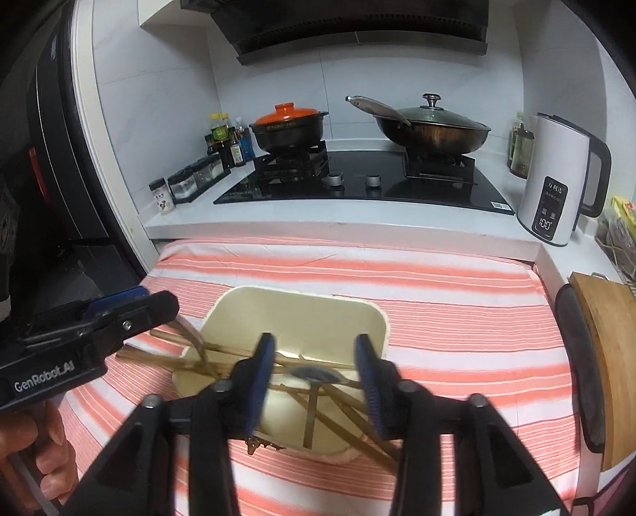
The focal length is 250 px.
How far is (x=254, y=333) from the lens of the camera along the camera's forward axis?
0.261m

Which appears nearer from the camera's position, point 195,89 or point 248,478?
point 248,478

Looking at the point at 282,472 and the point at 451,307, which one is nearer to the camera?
the point at 282,472

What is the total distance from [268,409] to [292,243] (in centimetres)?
30.8

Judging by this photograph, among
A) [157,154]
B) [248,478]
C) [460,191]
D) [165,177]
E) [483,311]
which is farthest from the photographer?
[165,177]

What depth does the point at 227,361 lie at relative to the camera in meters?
0.215

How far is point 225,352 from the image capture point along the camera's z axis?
0.220m

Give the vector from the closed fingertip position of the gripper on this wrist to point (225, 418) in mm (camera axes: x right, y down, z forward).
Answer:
(-29, 9, -66)

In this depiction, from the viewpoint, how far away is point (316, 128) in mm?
615

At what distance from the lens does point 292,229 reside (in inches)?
18.97

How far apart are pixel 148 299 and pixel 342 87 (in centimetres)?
95.9

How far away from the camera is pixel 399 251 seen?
16.65 inches

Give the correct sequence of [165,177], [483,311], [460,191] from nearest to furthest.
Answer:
[483,311] < [460,191] < [165,177]

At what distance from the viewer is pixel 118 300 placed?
0.136m

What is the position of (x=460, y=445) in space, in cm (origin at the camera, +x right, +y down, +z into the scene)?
(4.8, 5.6, 5.4)

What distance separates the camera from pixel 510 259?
0.367m

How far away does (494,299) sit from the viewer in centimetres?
31.5

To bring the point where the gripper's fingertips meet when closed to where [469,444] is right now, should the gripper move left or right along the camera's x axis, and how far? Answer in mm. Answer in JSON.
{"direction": "right", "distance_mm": 46}

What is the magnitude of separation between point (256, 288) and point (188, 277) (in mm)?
318

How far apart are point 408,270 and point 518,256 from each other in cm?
24.8

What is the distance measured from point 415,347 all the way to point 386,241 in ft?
0.698

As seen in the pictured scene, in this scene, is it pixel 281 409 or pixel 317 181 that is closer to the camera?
pixel 281 409

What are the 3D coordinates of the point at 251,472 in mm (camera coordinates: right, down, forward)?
(-69, 222, 199)

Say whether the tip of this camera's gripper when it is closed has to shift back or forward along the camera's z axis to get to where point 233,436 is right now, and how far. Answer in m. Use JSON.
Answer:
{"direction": "back", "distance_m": 0.069}

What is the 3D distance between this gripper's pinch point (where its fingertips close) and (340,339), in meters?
0.113

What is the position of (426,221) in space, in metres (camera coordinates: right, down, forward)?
(0.209, -0.098, 0.412)

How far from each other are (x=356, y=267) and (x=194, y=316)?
297mm
